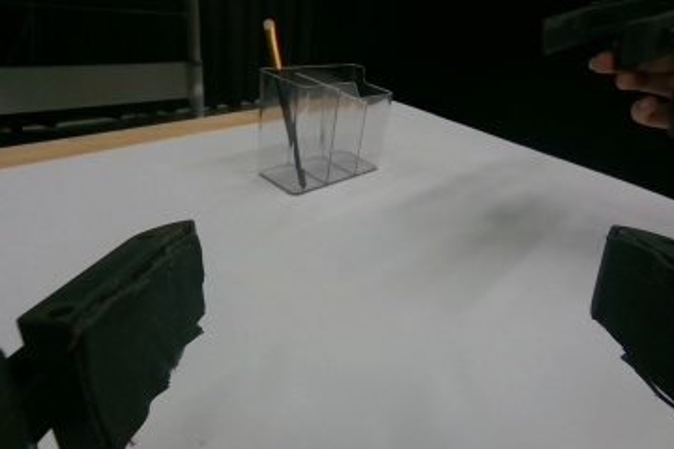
The holder at column 326, row 126 has a width of 13 cm.
The holder at column 326, row 126 is at a depth of 37 cm.
